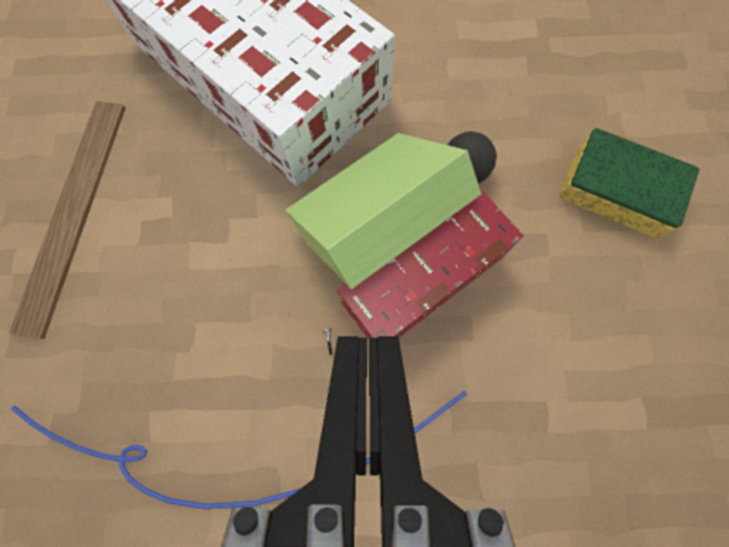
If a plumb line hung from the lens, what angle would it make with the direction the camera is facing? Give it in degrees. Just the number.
16

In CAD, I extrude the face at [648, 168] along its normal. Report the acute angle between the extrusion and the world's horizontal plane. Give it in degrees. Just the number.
90

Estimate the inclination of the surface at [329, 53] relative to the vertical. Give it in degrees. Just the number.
90

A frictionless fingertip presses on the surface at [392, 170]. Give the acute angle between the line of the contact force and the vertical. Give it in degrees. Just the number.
42

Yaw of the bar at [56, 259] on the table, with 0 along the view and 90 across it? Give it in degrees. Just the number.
12

